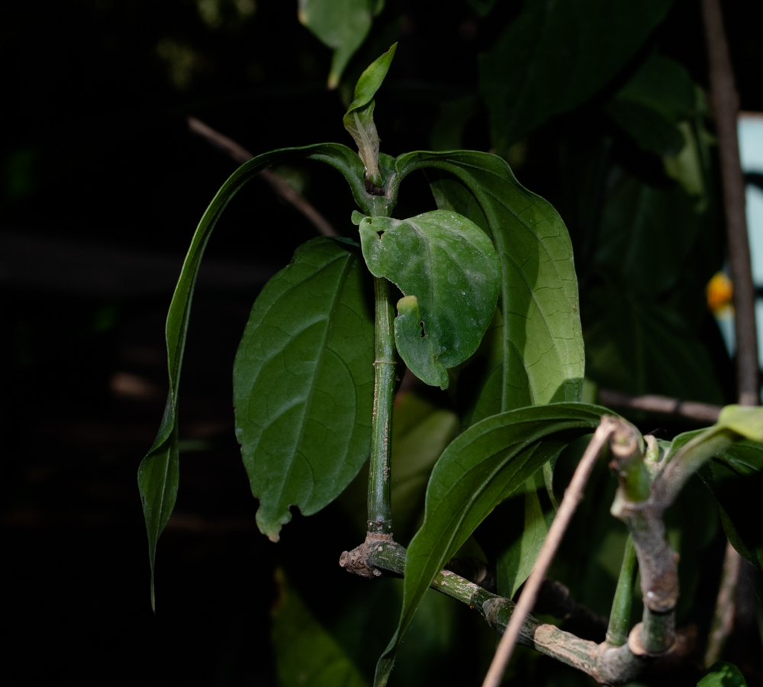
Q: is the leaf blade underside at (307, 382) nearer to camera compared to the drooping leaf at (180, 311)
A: No.
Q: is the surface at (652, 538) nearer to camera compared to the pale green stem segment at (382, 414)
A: Yes.
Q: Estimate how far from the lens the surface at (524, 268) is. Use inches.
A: 10.1 in.
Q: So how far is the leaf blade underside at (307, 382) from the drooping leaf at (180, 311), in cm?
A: 5.8 cm.
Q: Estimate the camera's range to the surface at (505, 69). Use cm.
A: 41.3 cm.
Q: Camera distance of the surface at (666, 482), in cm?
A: 19.7 cm.
